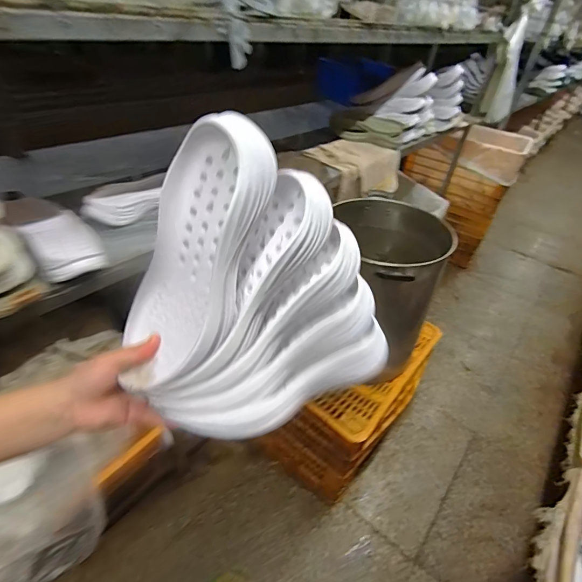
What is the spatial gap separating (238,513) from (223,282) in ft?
3.942

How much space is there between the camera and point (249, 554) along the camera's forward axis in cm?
117.1

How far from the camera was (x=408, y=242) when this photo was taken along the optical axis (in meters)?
1.265

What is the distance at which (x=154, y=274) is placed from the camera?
1.263 feet

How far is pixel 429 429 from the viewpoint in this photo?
1592mm

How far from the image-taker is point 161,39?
58.5cm

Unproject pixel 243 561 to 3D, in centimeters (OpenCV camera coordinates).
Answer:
(-14.4, 82.7, 115.2)

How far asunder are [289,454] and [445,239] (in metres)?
0.929

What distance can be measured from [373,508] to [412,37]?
1558 millimetres

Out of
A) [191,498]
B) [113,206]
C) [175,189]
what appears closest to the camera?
[175,189]

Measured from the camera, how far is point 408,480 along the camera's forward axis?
140.9 centimetres

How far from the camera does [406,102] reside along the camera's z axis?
146.8cm

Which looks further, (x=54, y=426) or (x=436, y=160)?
(x=436, y=160)

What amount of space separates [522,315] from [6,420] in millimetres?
2639

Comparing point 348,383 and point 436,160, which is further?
point 436,160

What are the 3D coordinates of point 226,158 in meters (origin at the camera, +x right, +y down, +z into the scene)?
(-0.057, -0.116, 0.329)

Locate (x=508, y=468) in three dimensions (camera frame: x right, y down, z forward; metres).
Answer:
(0.866, 0.707, 1.500)

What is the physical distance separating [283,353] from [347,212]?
3.220 feet

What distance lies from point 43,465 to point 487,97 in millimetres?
2502

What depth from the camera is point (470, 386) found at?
6.021 ft

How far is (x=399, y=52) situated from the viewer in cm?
245.7

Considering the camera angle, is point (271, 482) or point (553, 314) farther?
point (553, 314)

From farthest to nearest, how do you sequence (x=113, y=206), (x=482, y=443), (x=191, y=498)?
(x=482, y=443) > (x=191, y=498) > (x=113, y=206)
